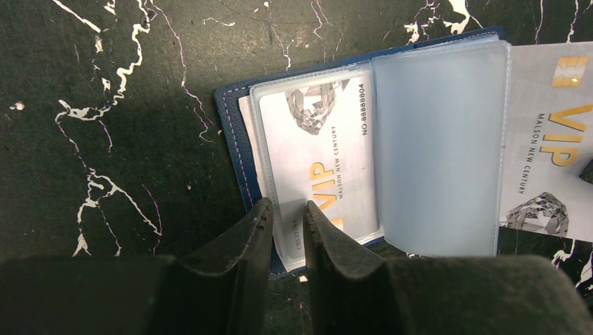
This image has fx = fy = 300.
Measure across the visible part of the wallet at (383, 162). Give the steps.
Real size ~ 11.7 cm
Edge pixels: (241, 193), (503, 138)
Size in pixels = sqrt((503 - 241)**2 + (193 - 138)**2) = 268 px
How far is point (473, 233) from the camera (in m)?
0.137
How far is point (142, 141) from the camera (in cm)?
13.0
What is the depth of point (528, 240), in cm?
21.8
